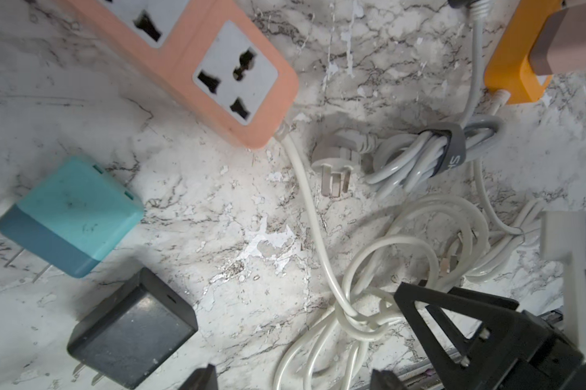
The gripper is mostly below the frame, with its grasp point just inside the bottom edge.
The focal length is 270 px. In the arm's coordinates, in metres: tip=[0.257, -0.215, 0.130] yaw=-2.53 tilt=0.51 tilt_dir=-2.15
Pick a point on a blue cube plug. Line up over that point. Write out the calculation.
Blue cube plug: pixel (80, 211)
Spot straight below the gripper: (215, 260)
Error right in the picture ~ -0.068 m
Error up in the picture ~ 0.046 m
Picture right, in the arm's axes = (cos(yaw), sin(yaw)) = (cos(-2.53), sin(-2.53)) = (-0.819, -0.574)
Picture up, in the arm's axes = (-sin(yaw), cos(yaw)) = (0.574, -0.819)
Move = error right * picture right + error up * picture up = -0.068 * (-0.819, -0.574) + 0.046 * (0.574, -0.819) = (0.082, 0.001) m
Goal = tip + move = (0.257, -0.215) + (0.082, 0.001) = (0.339, -0.214) m
Length of the move = sqrt(0.082**2 + 0.001**2) = 0.082 m
Lined up before the move (within 0.02 m)? 0.082 >= 0.02, so no
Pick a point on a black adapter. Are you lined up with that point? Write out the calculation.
Black adapter: pixel (141, 323)
Spot straight below the gripper: (215, 260)
Error right in the picture ~ -0.050 m
Error up in the picture ~ -0.017 m
Picture right, in the arm's axes = (cos(yaw), sin(yaw)) = (cos(-2.53), sin(-2.53)) = (-0.819, -0.574)
Picture up, in the arm's axes = (-sin(yaw), cos(yaw)) = (0.574, -0.819)
Move = error right * picture right + error up * picture up = -0.050 * (-0.819, -0.574) + (-0.017) * (0.574, -0.819) = (0.031, 0.043) m
Goal = tip + move = (0.257, -0.215) + (0.031, 0.043) = (0.288, -0.172) m
Length of the move = sqrt(0.031**2 + 0.043**2) = 0.053 m
Lined up (within 0.02 m)? 0.053 >= 0.02, so no
